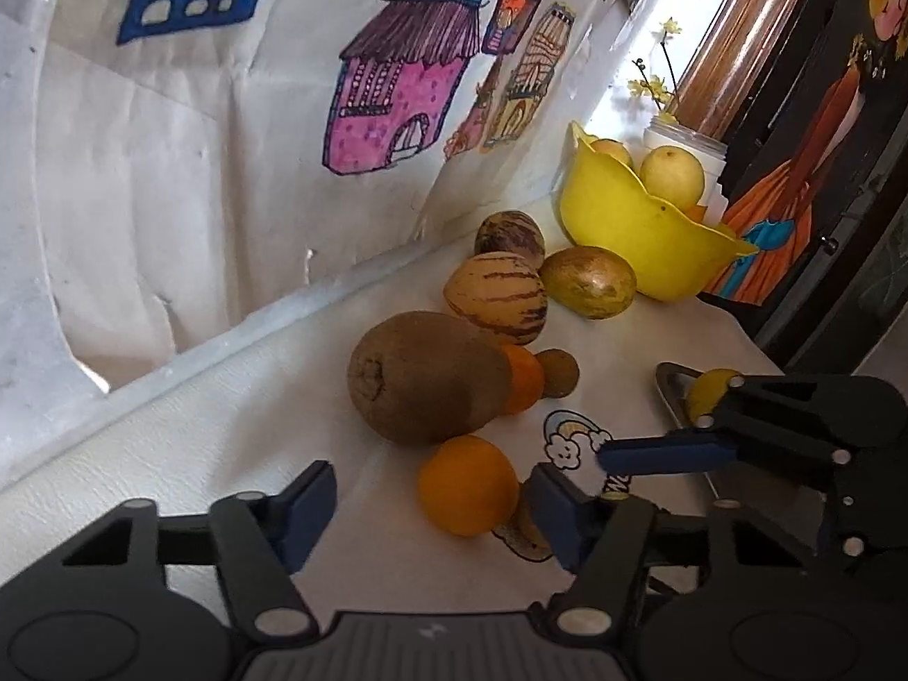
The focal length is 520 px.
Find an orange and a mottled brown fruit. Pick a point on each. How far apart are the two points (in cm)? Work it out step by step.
Orange: at (468, 489), depth ≈ 16.4 cm
Mottled brown fruit: at (426, 375), depth ≈ 16.9 cm
Offset in the image plane ≈ 3.9 cm
Depth offset = 16.9 - 16.4 = 0.5 cm
Distance = √(offset in the image plane² + depth offset²) = √(3.9² + 0.5²) = 3.9 cm
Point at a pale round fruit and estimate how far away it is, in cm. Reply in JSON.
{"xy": [673, 175], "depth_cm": 35.8}
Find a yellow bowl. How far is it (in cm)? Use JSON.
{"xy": [607, 209], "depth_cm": 42.0}
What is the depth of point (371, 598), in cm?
14.4
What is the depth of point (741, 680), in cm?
4.2
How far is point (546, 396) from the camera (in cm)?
27.0
